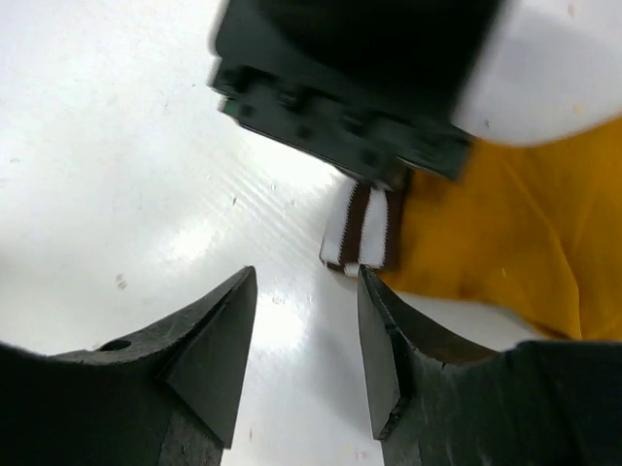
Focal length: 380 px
Prompt: How far from the camera would you say pixel column 194, row 109 is?
Response: Measured from the camera, pixel column 194, row 109 is 22.5 cm away.

Prompt: Pixel column 34, row 228 is how far from the camera?
Response: In camera coordinates, pixel column 34, row 228 has a depth of 24.0 cm.

Prompt: Pixel column 83, row 295 is how far from the camera?
Response: In camera coordinates, pixel column 83, row 295 has a depth of 22.7 cm.

Prompt: Depth to pixel column 589, row 219, please.
Response: Looking through the camera, pixel column 589, row 219 is about 17.5 cm away.

